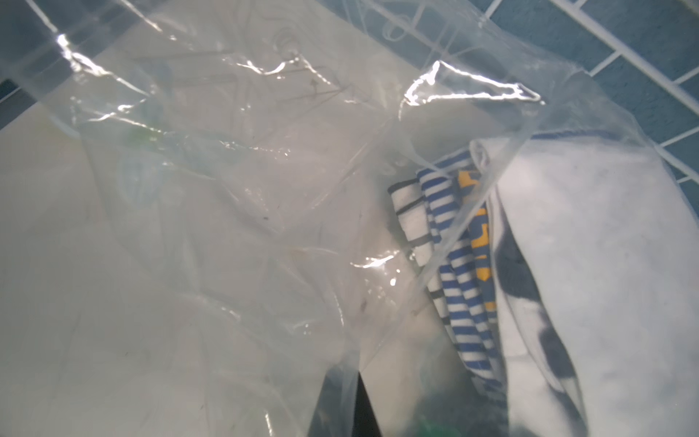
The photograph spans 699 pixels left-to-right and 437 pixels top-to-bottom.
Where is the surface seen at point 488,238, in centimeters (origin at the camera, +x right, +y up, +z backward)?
(8.0, -0.8, -13.7)

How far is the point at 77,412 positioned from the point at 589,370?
26.2cm

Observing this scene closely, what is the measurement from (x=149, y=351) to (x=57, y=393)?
4.1 centimetres

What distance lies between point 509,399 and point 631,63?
12.62 inches

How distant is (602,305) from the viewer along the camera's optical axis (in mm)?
119

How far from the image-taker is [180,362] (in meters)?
0.153

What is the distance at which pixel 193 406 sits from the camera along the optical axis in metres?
0.148

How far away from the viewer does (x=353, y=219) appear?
7.73 inches

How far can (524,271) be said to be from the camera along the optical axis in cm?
12.6

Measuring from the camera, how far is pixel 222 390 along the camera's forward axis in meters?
0.154

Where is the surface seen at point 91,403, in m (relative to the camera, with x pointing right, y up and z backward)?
(-0.139, -0.093, -0.133)

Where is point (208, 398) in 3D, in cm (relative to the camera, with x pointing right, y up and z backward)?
(-8.5, -10.2, -15.1)

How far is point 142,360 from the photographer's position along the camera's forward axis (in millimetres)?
149

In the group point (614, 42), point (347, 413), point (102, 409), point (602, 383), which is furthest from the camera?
point (614, 42)

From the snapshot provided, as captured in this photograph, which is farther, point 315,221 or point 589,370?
point 315,221

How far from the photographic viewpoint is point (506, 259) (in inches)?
5.12

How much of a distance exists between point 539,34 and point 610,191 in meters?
0.209

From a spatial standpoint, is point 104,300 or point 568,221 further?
point 104,300

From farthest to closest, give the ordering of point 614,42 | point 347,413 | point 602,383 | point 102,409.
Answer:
1. point 614,42
2. point 102,409
3. point 602,383
4. point 347,413

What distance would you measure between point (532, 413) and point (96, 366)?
23.7 cm

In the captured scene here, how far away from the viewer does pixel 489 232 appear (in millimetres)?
135

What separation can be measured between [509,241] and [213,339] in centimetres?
18.7

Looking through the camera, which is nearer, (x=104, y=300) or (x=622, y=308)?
(x=622, y=308)
